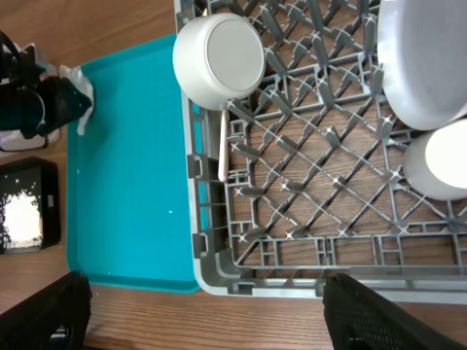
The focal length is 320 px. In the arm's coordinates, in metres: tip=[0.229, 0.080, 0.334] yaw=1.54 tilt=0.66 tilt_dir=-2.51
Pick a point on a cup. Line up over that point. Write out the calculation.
Cup: at (458, 158)
Going straight down, the gripper lands at: (322, 220)
Offset right in the image ≈ 0.116 m
Offset up in the image ≈ 0.060 m
Image right, in the arm's axes = (cos(yaw), sin(yaw)) = (cos(1.54), sin(1.54)) = (0.031, 1.000)
Image up, in the arm's axes = (-sin(yaw), cos(yaw)) = (-1.000, 0.031)
Move = offset right × image right + offset up × image up = 0.116 × (0.031, 1.000) + 0.060 × (-1.000, 0.031) = (-0.056, 0.118) m
New position = tip + move = (0.229, 0.080) + (-0.056, 0.118) = (0.173, 0.198) m
Distance to move = √((-0.056)² + 0.118²) = 0.131 m
Lined up to begin with (within 0.02 m)? 0.131 ≥ 0.02, so no
